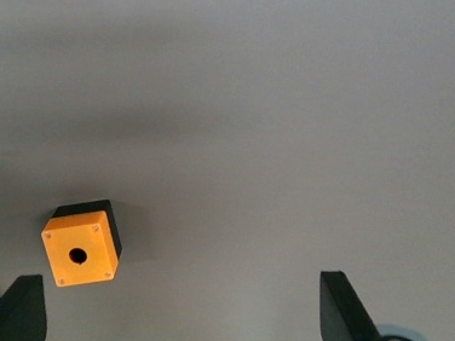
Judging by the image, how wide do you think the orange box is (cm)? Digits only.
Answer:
8.9
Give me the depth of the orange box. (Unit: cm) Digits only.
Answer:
54.9
